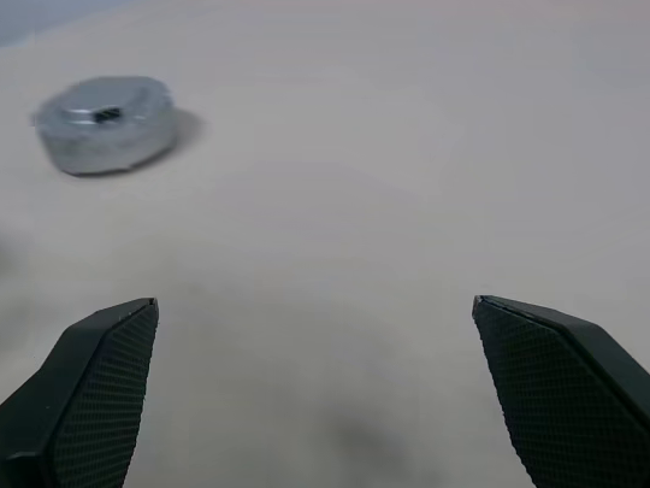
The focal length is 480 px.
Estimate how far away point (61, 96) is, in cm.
30.0
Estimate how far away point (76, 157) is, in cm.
27.8
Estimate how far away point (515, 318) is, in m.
0.086
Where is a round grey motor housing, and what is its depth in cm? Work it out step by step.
Pixel: (110, 123)
Edge pixels: (40, 138), (173, 111)
Apparent span = √((173 − 40)² + (138 − 111)²) = 136 px
Physical span ≈ 8.0 cm
Depth = focal length × physical span ÷ apparent span = 480 × 8.0 ÷ 136 = 28.2 cm
